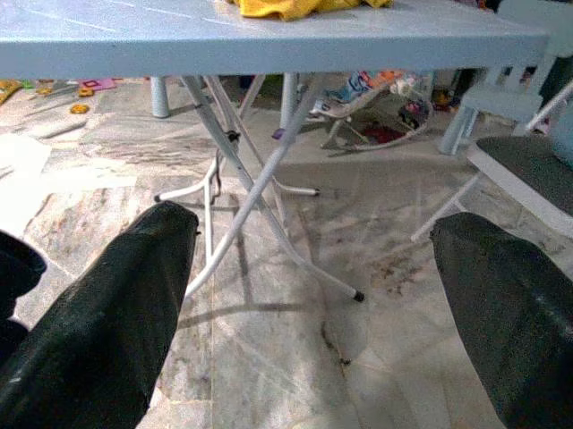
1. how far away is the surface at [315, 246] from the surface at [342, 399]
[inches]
18.3 in
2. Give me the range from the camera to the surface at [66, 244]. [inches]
43.5 in
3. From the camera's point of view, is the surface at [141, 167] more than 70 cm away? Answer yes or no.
yes
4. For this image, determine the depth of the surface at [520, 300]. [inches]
2.6 in
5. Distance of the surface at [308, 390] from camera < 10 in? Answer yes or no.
no
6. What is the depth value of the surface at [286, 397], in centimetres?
81.6 cm
